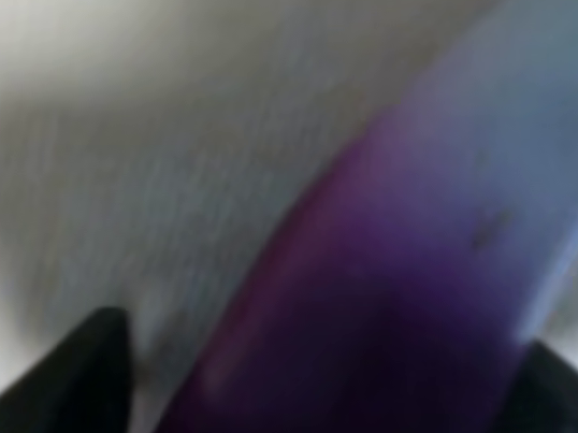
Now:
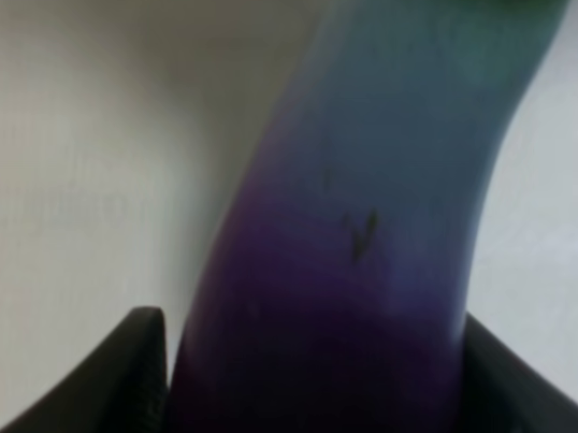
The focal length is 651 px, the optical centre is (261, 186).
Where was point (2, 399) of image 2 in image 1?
out of view
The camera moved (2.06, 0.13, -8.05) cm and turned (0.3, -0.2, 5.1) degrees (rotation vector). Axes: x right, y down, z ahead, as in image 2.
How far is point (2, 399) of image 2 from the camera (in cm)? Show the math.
Same point in image 1: out of view, so can't triangulate
Estimated depth ≈ 20.3 cm
